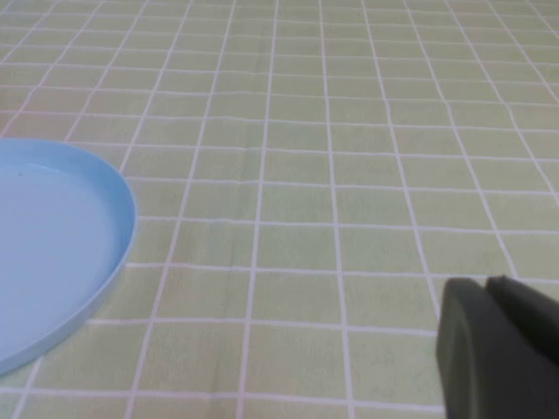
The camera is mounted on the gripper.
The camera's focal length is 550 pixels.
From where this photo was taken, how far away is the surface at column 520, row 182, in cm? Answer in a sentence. The distance between the lens and the surface at column 520, row 182 is 39.1 cm.
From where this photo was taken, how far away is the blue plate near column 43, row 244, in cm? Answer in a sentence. The distance between the lens and the blue plate near column 43, row 244 is 32.9 cm.
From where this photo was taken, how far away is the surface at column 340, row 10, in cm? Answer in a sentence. The distance between the lens and the surface at column 340, row 10 is 64.1 cm.
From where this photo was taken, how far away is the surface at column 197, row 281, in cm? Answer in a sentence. The distance between the lens and the surface at column 197, row 281 is 31.2 cm.
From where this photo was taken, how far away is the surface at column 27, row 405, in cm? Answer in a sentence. The distance between the lens and the surface at column 27, row 405 is 25.1 cm.
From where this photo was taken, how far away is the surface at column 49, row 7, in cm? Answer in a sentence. The distance between the lens and the surface at column 49, row 7 is 63.3 cm.
